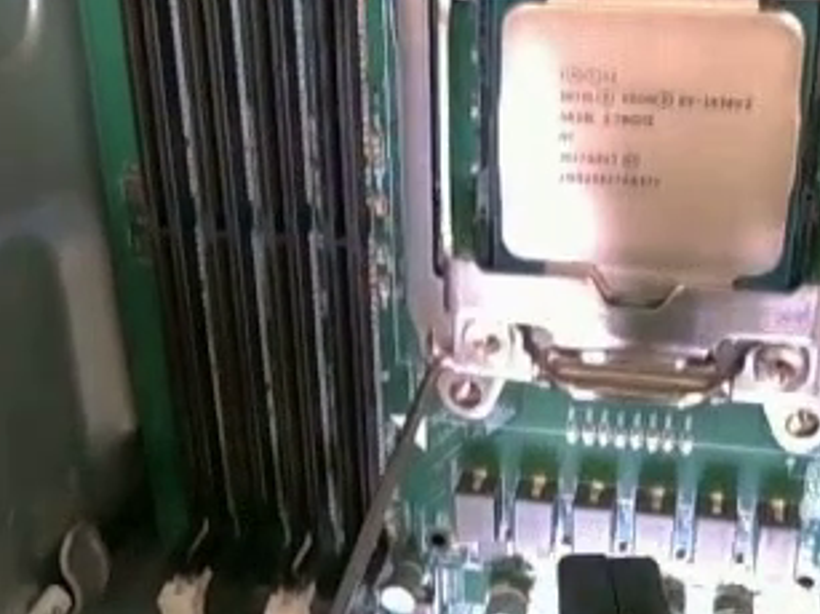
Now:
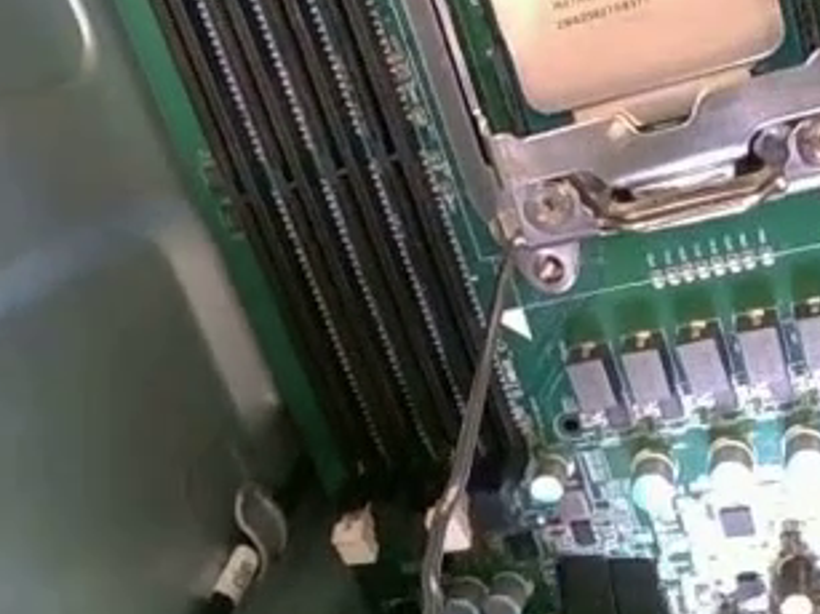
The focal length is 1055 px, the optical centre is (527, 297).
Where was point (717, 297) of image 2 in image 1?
[624, 466]
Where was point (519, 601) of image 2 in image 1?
out of view
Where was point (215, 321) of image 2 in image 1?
[89, 338]
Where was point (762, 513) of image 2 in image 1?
out of view
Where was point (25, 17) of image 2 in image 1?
out of view
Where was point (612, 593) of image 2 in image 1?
on the gripper
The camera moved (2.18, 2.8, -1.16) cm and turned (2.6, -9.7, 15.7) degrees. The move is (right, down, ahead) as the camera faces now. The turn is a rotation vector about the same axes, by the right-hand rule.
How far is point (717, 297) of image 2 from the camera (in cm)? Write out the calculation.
Same point in image 1: (624, 466)
Lens distortion: small
Without the rotation = (624, 466) rotated by (-2.6, 9.7, -15.7) degrees = (859, 463)
Disparity in y = 463 - 297 = 166 px
Pixels from centre = 463 - 297 = 166 px
Depth = (focal length * move down - pixels from centre * move ahead) / disparity = (1055 * 2.8 - 166 * (-1.16)) / 166 = (2954 - (-192.56)) / 166 = 3146.56 / 166 = 19.0 cm
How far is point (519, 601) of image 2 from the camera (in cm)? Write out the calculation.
Same point in image 1: out of view, so can't triangulate
Estimated depth ≈ 22.0 cm
